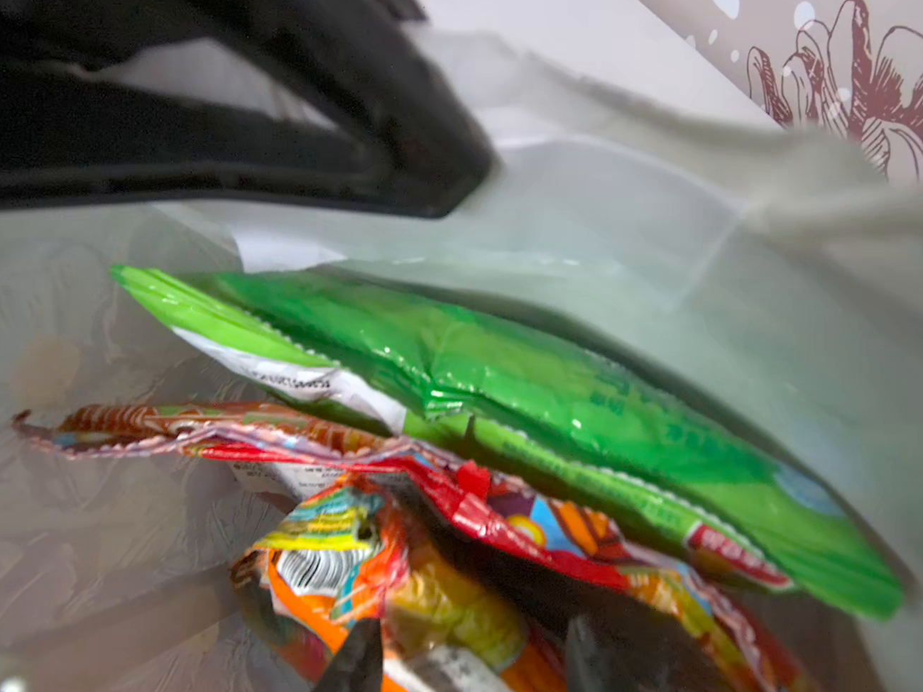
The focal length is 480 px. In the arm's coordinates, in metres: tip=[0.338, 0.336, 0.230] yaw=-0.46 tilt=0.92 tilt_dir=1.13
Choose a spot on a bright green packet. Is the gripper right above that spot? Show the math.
Bright green packet: pixel (463, 380)
Going straight down, the gripper lands at: (476, 639)
Gap right in the image ≈ -0.002 m
Gap up in the image ≈ 0.047 m
Image right, in the arm's axes = (cos(yaw), sin(yaw)) = (cos(-0.46), sin(-0.46)) = (0.896, -0.444)
Image up, in the arm's axes = (-sin(yaw), cos(yaw)) = (0.444, 0.896)
Move = gap right × image right + gap up × image up = -0.002 × (0.896, -0.444) + 0.047 × (0.444, 0.896) = (0.019, 0.043) m
New position = tip + move = (0.338, 0.336) + (0.019, 0.043) = (0.357, 0.379) m
Length of the move = √(0.019² + 0.043²) = 0.047 m
Lined up (within 0.02 m)? 0.047 ≥ 0.02, so no
